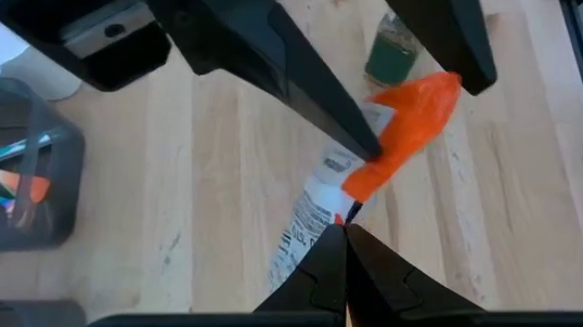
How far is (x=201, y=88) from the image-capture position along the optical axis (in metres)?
0.38

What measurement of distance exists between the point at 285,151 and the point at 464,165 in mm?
180

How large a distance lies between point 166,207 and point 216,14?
0.28 meters

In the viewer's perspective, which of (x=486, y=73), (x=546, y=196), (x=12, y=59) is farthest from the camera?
(x=546, y=196)

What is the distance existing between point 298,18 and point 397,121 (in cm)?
31.7

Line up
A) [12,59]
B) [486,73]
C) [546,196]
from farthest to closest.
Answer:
[546,196], [12,59], [486,73]

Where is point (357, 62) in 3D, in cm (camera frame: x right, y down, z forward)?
(7.1, -10.9, 37.9)

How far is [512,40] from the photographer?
1.252 feet

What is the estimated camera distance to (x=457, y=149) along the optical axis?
0.35 meters

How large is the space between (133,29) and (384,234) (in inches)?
10.83

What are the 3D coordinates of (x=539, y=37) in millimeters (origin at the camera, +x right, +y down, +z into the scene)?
(278, -142, 382)

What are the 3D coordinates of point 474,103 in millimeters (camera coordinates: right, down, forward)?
(193, -63, 362)

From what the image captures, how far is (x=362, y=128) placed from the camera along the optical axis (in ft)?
0.34

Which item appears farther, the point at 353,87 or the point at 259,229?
the point at 353,87

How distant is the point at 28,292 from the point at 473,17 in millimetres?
401

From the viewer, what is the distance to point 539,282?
312 millimetres

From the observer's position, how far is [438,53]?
121 mm

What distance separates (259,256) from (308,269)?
0.26 m

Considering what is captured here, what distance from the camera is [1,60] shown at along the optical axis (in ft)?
1.26

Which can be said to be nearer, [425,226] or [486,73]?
[486,73]

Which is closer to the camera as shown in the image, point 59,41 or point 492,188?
point 59,41

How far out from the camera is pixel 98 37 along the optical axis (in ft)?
0.38

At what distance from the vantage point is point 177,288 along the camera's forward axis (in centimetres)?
32.1
